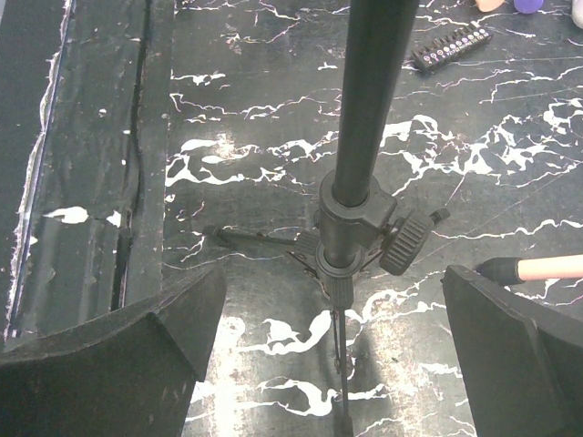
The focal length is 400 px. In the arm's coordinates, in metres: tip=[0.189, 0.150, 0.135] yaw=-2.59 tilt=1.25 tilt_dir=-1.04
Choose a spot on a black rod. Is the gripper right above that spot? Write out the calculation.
Black rod: pixel (384, 29)
Where the gripper would land: (322, 319)
Error right in the picture ≈ 0.003 m
Error up in the picture ≈ 0.018 m
Picture right, in the arm's axes = (cos(yaw), sin(yaw)) = (cos(-2.59), sin(-2.59)) = (-0.852, -0.524)
Picture up, in the arm's axes = (-sin(yaw), cos(yaw)) = (0.524, -0.852)
Move = error right × picture right + error up × picture up = 0.003 × (-0.852, -0.524) + 0.018 × (0.524, -0.852) = (0.007, -0.017) m
Goal = tip + move = (0.189, 0.150) + (0.007, -0.017) = (0.196, 0.133) m
Length of the move = √(0.007² + (-0.017)²) = 0.018 m
Lined up (within 0.02 m)? 0.018 < 0.02, so yes
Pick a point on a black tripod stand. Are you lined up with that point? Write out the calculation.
Black tripod stand: pixel (344, 193)
Where the gripper would land: (322, 319)
Error right in the picture ≈ 0.001 m
Error up in the picture ≈ 0.013 m
Picture right, in the arm's axes = (cos(yaw), sin(yaw)) = (cos(-2.59), sin(-2.59)) = (-0.852, -0.524)
Picture up, in the arm's axes = (-sin(yaw), cos(yaw)) = (0.524, -0.852)
Move = error right × picture right + error up × picture up = 0.001 × (-0.852, -0.524) + 0.013 × (0.524, -0.852) = (0.006, -0.012) m
Goal = tip + move = (0.189, 0.150) + (0.006, -0.012) = (0.195, 0.138) m
Length of the move = √(0.006² + (-0.012)²) = 0.013 m
Lined up (within 0.02 m)? 0.013 < 0.02, so yes
